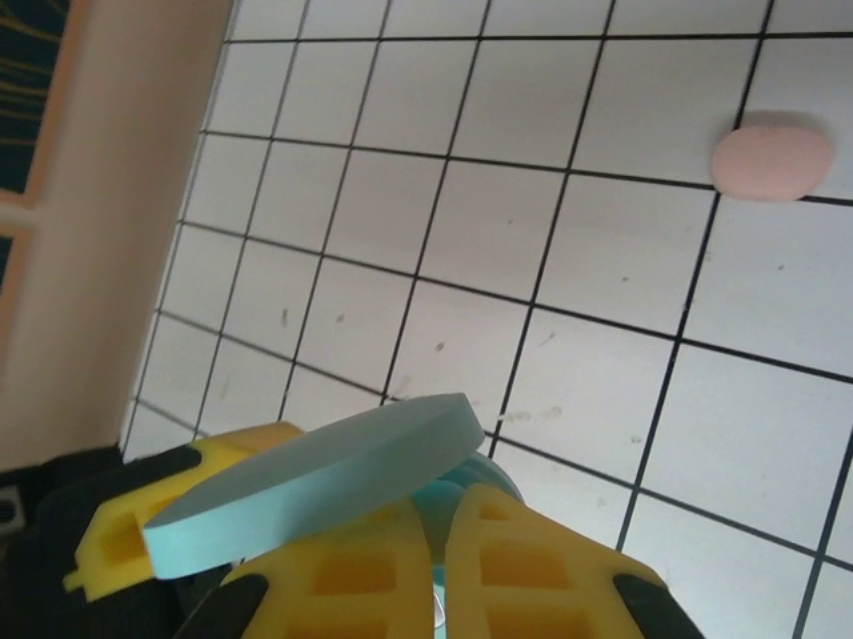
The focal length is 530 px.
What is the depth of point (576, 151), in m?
0.379
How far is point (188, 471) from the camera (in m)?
0.118
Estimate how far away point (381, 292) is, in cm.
44.2
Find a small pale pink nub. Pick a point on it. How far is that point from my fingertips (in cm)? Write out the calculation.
Where the fingertips would meet: pixel (437, 519), depth: about 9.3 cm
Small pale pink nub: pixel (763, 163), depth: about 30.6 cm
Forward = object depth - fingertip depth = 30.6 - 9.3 = 21.3 cm
Right of the fingertips: about 19.6 cm
Down from the fingertips: about -13.0 cm
Total distance = sqrt(forward^2 + right^2 + down^2) = sqrt(21.3^2 + 19.6^2 + (-13.0)^2) = 31.7 cm
